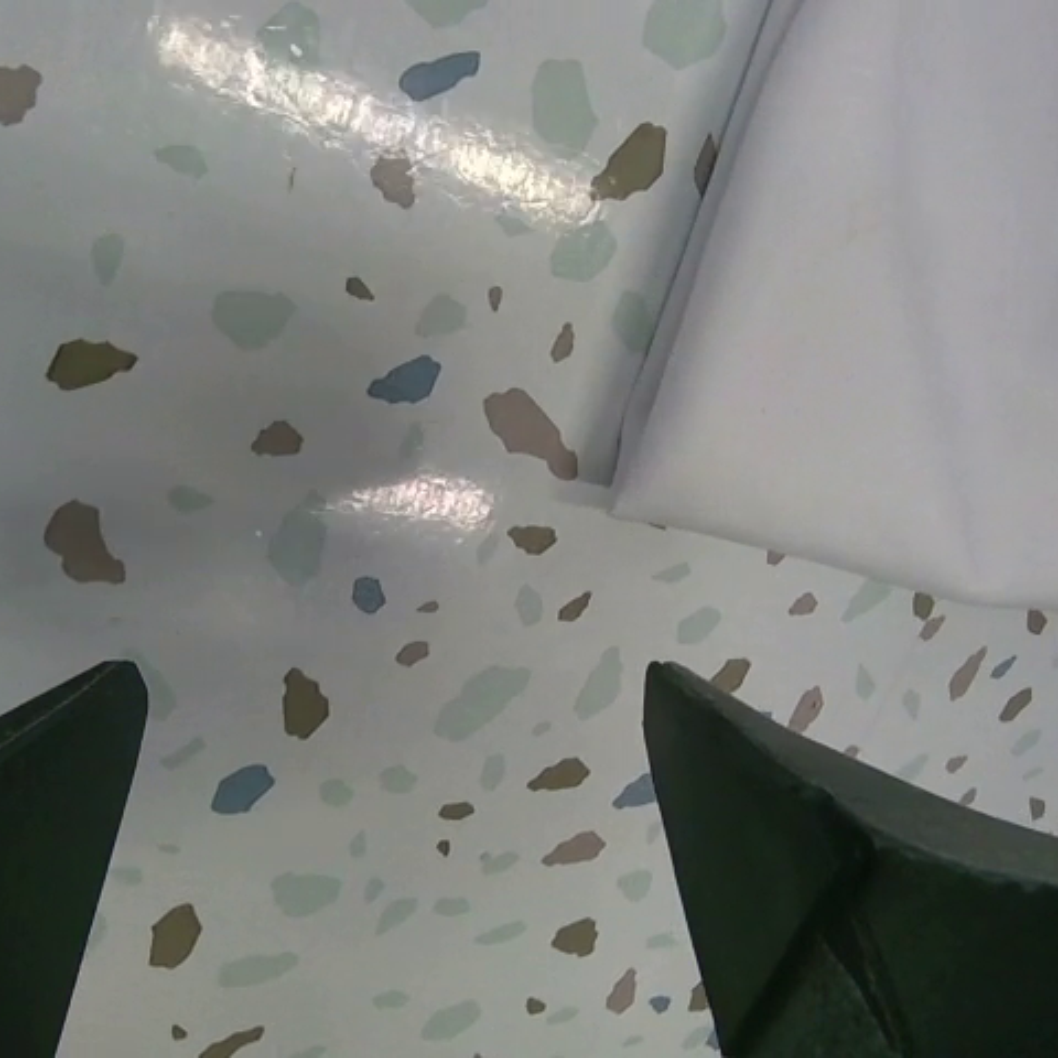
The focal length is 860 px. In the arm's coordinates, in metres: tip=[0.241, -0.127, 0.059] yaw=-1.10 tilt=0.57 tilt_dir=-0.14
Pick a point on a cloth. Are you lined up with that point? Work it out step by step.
Cloth: at (880, 391)
Spot straight below the gripper: (323, 571)
Offset right in the image: about 0.135 m
Offset up in the image: about 0.034 m
Image right, in the arm's axes = (cos(yaw), sin(yaw)) = (cos(-1.10), sin(-1.10)) = (0.454, -0.891)
Image up, in the arm's axes = (-sin(yaw), cos(yaw)) = (0.891, 0.454)
Move = offset right * image right + offset up * image up = 0.135 * (0.454, -0.891) + 0.034 * (0.891, 0.454) = (0.092, -0.105) m
Target = tip + move = (0.241, -0.127) + (0.092, -0.105) = (0.333, -0.232) m
Distance to move = sqrt(0.092^2 + (-0.105)^2) = 0.140 m
Lined up (within 0.02 m)? 0.140 >= 0.02, so no
